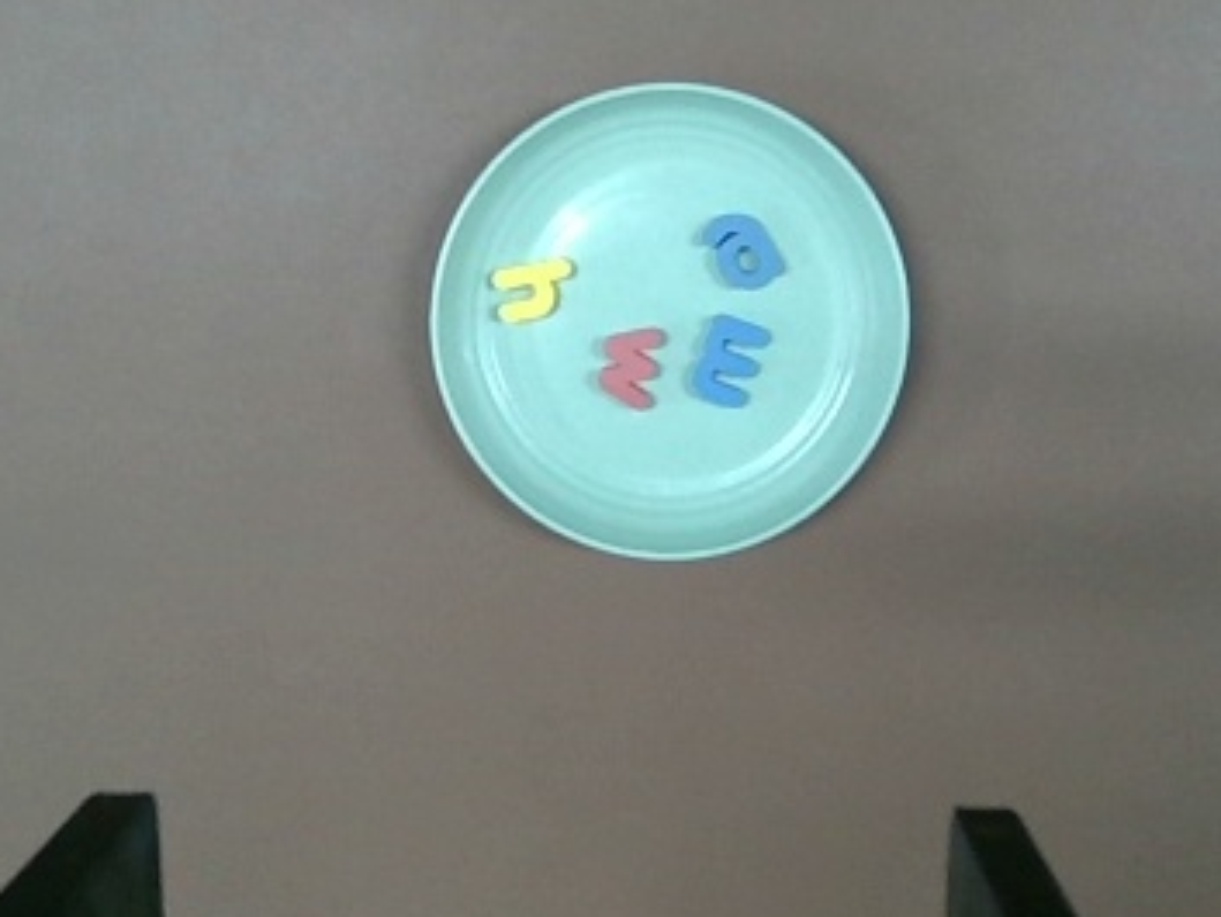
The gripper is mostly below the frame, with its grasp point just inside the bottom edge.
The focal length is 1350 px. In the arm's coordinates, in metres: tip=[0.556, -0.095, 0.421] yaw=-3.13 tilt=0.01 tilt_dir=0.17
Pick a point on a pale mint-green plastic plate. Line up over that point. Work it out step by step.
Pale mint-green plastic plate: pixel (679, 465)
Spot straight below the gripper: (631, 422)
Gap right in the picture ≈ 0.021 m
Gap up in the picture ≈ -0.019 m
Picture right, in the arm's axes = (cos(yaw), sin(yaw)) = (cos(-3.13), sin(-3.13)) = (-1.000, -0.012)
Picture up, in the arm's axes = (-sin(yaw), cos(yaw)) = (0.012, -1.000)
Move = gap right × picture right + gap up × picture up = 0.021 × (-1.000, -0.012) + (-0.019) × (0.012, -1.000) = (-0.021, 0.019) m
New position = tip + move = (0.556, -0.095) + (-0.021, 0.019) = (0.535, -0.076) m
Length of the move = √((-0.021)² + 0.019²) = 0.028 m
Lined up before the move (within 0.02 m)? 0.028 ≥ 0.02, so no
